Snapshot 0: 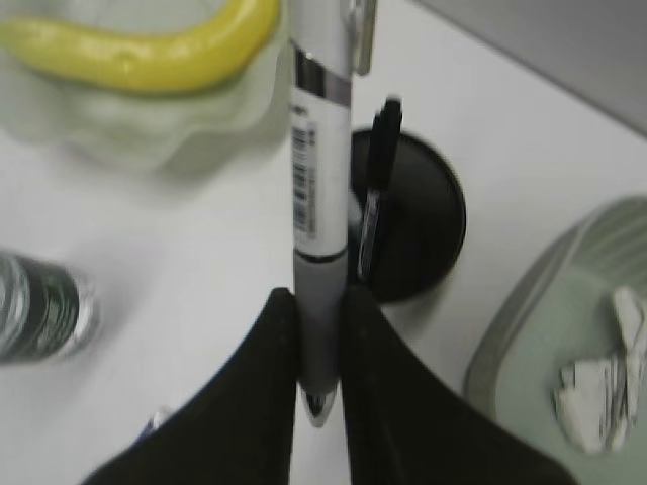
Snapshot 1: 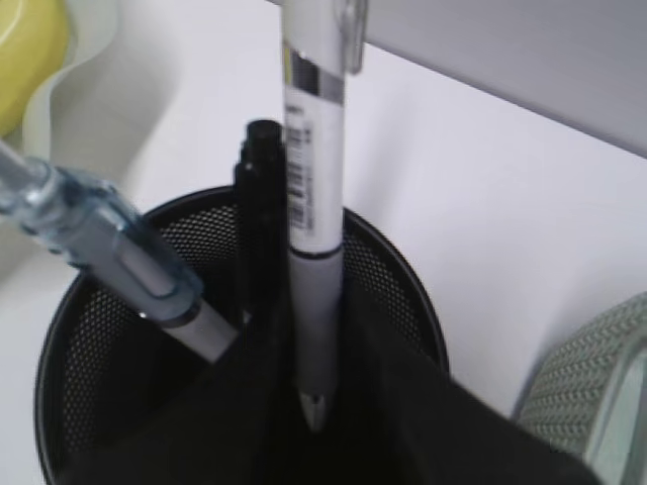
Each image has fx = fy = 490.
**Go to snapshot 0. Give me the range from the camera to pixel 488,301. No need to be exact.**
roughly 321 millimetres

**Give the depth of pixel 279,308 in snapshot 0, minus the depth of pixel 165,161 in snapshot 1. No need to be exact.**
-110 millimetres

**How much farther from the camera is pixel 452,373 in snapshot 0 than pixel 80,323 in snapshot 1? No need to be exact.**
203 millimetres

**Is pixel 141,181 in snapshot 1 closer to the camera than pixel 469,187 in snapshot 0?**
yes

